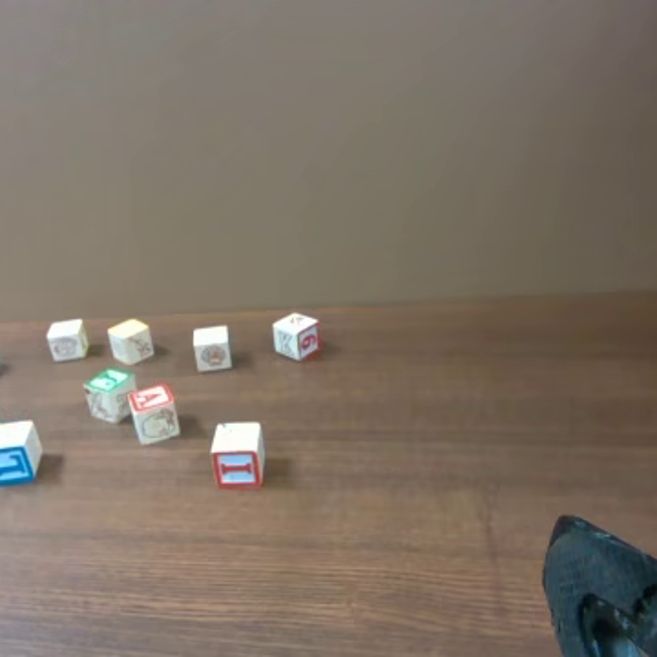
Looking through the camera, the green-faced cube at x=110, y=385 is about 462 mm away.
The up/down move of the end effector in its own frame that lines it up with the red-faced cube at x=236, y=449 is 155 mm down.
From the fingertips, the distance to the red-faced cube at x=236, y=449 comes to 283 mm.
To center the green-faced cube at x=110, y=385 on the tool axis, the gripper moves 120 mm left and 163 mm down.
